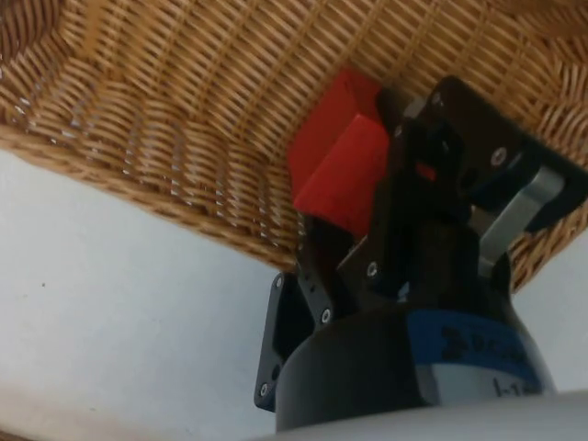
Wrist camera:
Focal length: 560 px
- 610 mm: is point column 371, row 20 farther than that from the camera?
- no
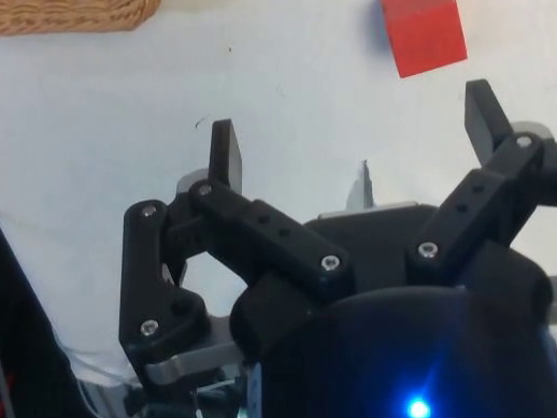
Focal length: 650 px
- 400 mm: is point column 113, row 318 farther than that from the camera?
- yes
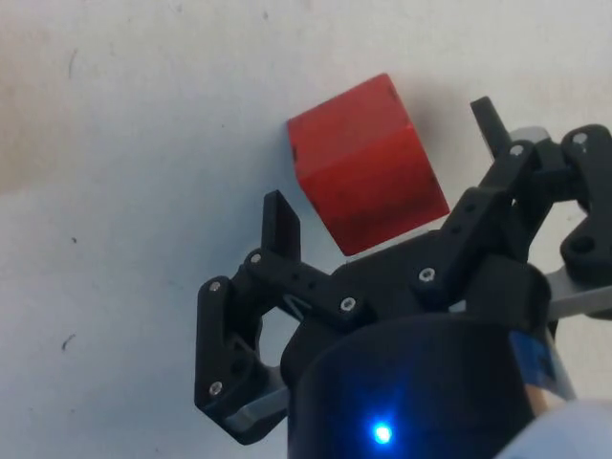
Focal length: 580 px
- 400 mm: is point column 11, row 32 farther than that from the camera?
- no
